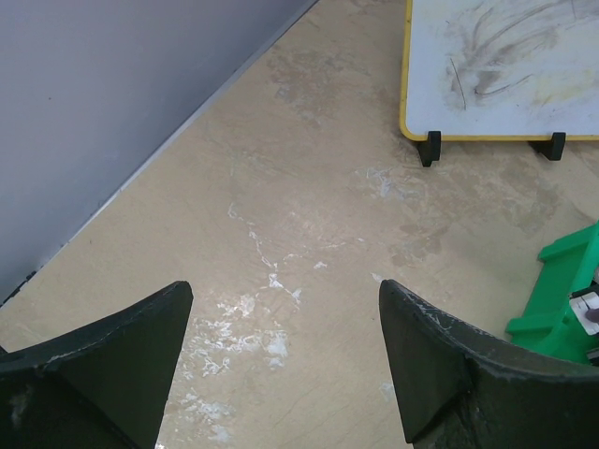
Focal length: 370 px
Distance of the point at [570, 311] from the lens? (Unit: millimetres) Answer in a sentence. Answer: Its depth is about 289 millimeters.
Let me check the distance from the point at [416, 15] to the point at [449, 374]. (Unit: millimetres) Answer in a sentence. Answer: My estimate is 386 millimeters.
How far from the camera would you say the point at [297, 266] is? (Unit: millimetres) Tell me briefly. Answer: Roughly 371 millimeters.
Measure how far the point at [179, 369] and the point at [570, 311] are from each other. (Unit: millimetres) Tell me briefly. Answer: 338 millimeters or so.
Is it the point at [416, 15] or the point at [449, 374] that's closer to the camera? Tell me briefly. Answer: the point at [449, 374]
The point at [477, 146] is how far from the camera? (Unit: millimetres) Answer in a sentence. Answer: It's 430 millimeters away.
